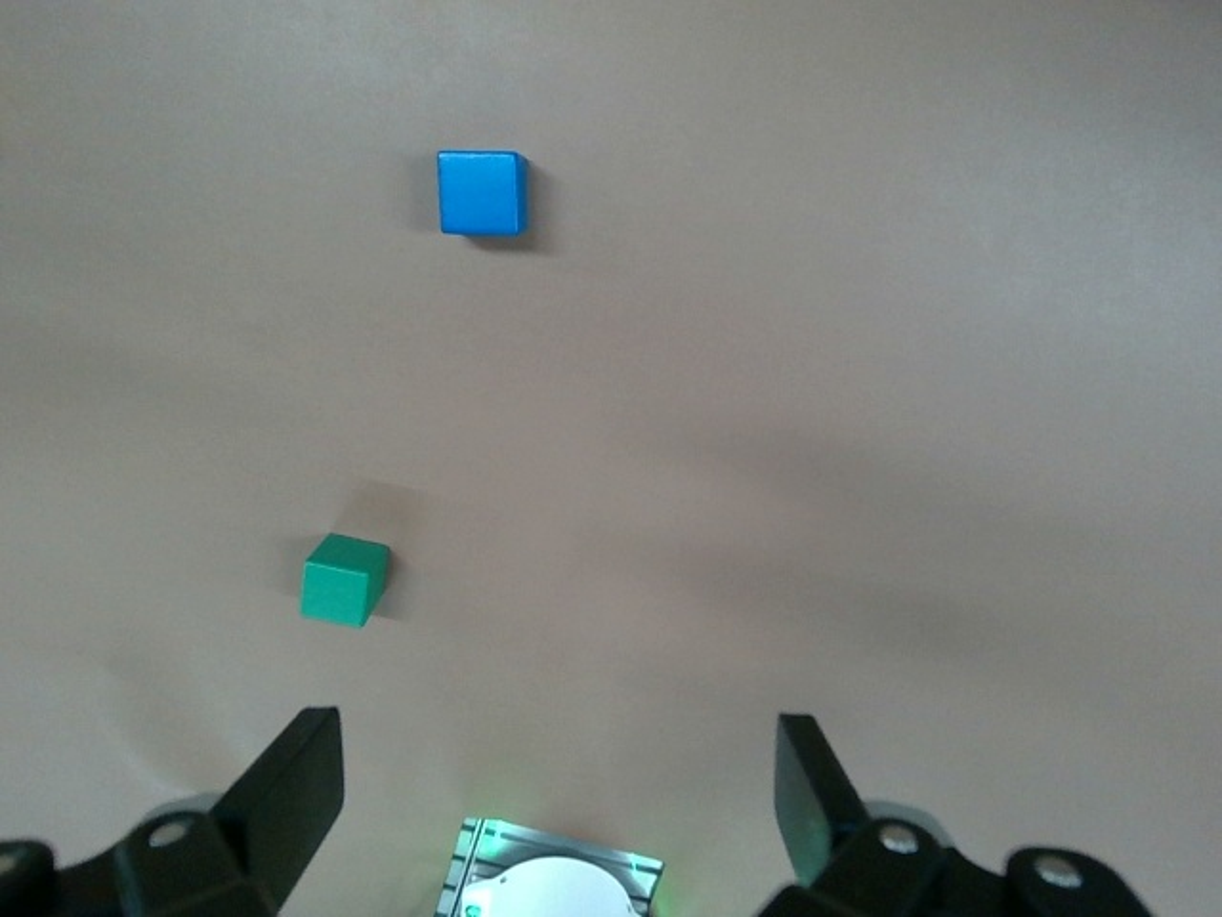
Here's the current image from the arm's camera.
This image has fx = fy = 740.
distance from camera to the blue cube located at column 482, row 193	46.2 centimeters
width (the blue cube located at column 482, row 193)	5.8 centimeters
